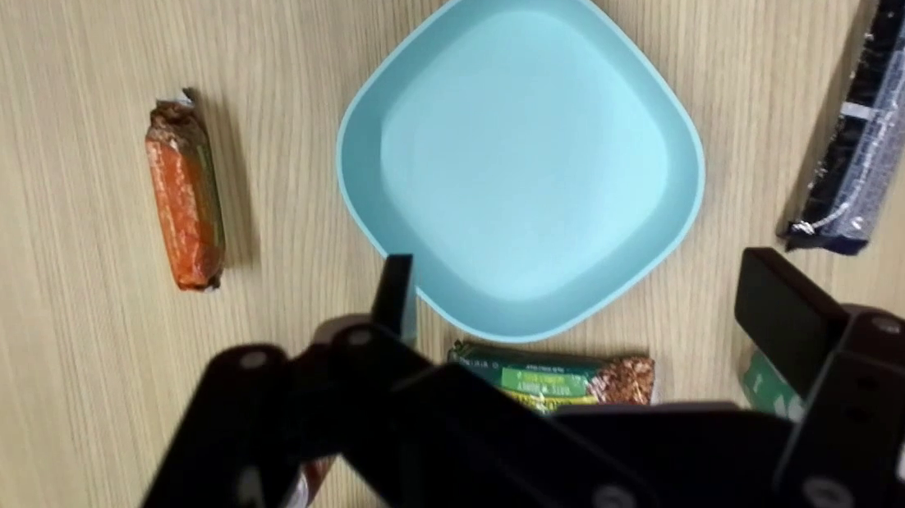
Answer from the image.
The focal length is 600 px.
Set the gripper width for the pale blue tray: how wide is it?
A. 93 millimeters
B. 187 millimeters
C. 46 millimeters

B.

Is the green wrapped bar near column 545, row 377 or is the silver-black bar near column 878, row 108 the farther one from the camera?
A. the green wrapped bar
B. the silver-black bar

A.

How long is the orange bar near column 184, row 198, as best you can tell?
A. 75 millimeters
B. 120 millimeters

B.

